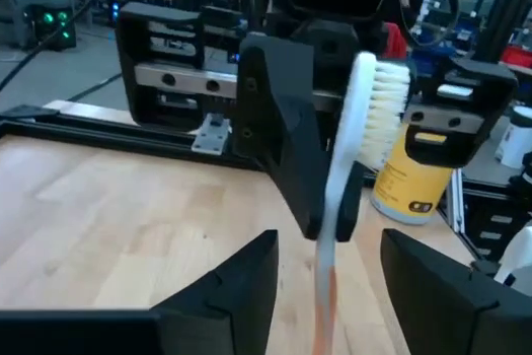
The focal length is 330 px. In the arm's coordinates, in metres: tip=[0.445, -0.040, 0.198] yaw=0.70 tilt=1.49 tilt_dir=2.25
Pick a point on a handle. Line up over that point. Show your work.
Handle: at (324, 292)
Going straight down, the gripper lands at: (327, 240)
Error right in the picture ~ 0.002 m
Error up in the picture ~ -0.007 m
Picture right, in the arm's axes = (cos(yaw), sin(yaw)) = (cos(0.70), sin(0.70)) = (0.765, 0.644)
Picture up, in the arm's axes = (-sin(yaw), cos(yaw)) = (-0.644, 0.765)
Move = error right * picture right + error up * picture up = 0.002 * (0.765, 0.644) + (-0.007) * (-0.644, 0.765) = (0.006, -0.004) m
Target = tip + move = (0.445, -0.040) + (0.006, -0.004) = (0.451, -0.044) m
Length of the move = sqrt(0.006**2 + (-0.004)**2) = 0.007 m
Lined up before the move (within 0.02 m)? 0.007 < 0.02, so yes
